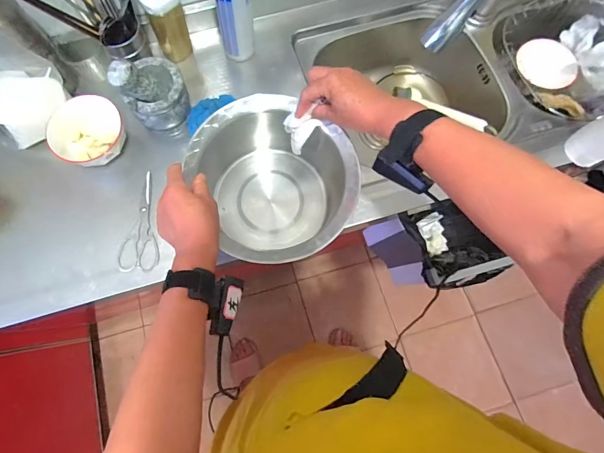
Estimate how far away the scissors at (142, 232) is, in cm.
59.0
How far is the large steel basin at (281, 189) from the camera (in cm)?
54.5
